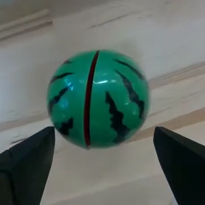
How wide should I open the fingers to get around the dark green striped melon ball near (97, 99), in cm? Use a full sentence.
The dark green striped melon ball near (97, 99) measures 5.7 cm across.
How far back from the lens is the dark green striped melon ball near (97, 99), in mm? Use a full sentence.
The z-distance from the camera to the dark green striped melon ball near (97, 99) is 91 mm.
